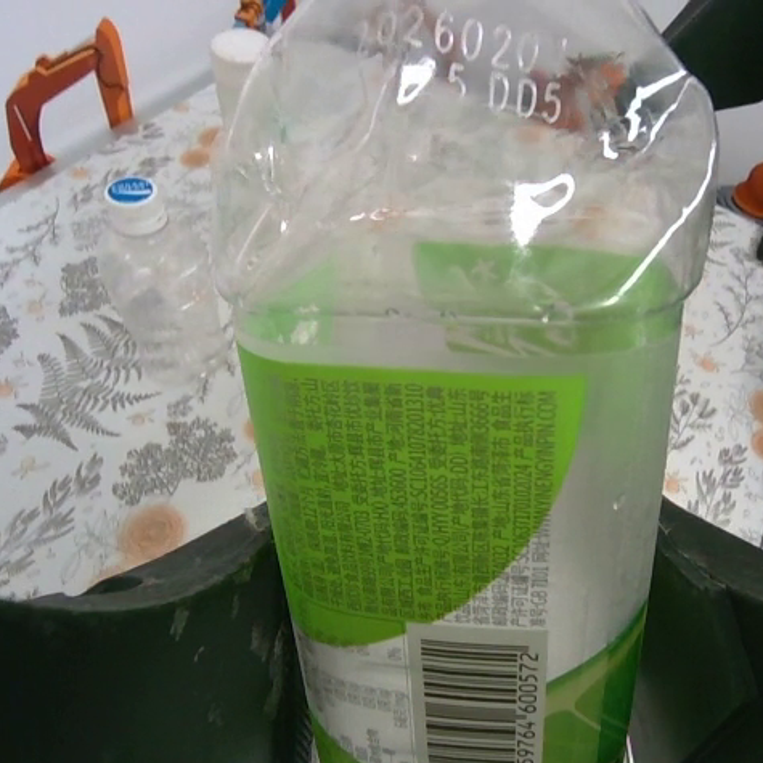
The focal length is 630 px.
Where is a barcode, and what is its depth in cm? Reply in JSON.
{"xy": [477, 689], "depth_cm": 7.7}
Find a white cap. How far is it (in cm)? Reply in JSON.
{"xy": [135, 201], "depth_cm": 36.3}
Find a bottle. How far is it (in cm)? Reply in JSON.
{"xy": [153, 264], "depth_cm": 39.7}
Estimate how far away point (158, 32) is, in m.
0.66
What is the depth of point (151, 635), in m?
0.06
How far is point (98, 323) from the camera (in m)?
0.50
